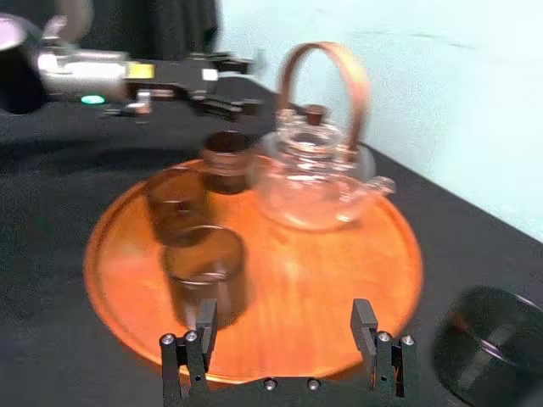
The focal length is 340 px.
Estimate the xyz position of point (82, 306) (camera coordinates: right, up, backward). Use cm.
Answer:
(-16.6, -8.6, -28.9)

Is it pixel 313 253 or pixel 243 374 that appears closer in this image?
pixel 243 374

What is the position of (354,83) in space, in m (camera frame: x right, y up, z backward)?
(0.071, 0.110, -0.292)

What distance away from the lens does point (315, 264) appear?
336mm

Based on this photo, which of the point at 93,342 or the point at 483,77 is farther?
the point at 483,77

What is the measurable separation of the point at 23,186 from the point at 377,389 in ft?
1.627

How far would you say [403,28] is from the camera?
0.470 meters

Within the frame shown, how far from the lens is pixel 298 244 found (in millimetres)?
359

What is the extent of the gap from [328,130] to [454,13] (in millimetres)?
230

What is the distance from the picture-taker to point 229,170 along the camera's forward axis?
413 millimetres

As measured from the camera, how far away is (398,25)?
47.5 cm

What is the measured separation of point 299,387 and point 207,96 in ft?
1.099

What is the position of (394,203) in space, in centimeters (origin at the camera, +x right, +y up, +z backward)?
(15.5, 0.6, -42.9)

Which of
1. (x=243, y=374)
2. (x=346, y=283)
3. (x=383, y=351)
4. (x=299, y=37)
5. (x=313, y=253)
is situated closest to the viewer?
(x=383, y=351)

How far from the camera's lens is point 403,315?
10.64 inches

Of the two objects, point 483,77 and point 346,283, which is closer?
point 346,283

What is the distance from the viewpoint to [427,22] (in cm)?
43.7

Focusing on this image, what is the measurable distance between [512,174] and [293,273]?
30.1cm

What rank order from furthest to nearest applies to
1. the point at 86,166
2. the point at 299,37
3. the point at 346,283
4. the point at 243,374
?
the point at 299,37, the point at 86,166, the point at 346,283, the point at 243,374

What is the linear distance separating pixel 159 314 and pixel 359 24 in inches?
20.40

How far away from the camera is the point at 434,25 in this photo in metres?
0.429

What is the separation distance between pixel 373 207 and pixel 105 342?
32.0 centimetres

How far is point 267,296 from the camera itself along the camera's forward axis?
30.2 cm
